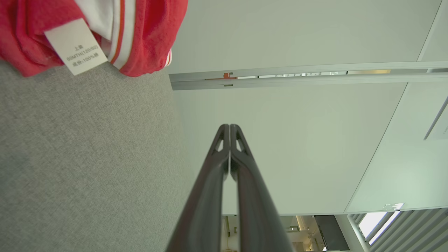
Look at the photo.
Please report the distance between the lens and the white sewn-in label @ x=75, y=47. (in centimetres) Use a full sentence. In camera coordinates, the white sewn-in label @ x=75, y=47 has a depth of 11.5 centimetres.
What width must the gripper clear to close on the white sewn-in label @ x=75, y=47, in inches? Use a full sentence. To fit around the white sewn-in label @ x=75, y=47, the fingers should spread 1.1 inches.
